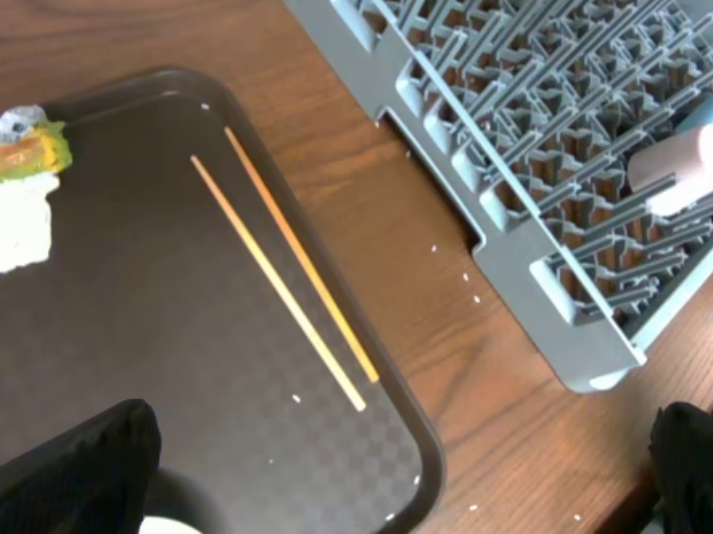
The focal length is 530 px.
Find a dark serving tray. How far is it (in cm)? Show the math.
Position in the image: (150, 319)
Opposite edges: (167, 71), (167, 475)
Size in pixels = 475 - 71 = 404 px
Real size: about 31.2 cm
Distance from the camera = focal length * real size / size in pixels = 530 * 31.2 / 404 = 40.9 cm
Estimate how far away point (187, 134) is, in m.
0.423
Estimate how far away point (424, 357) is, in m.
0.440
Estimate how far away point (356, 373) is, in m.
0.413
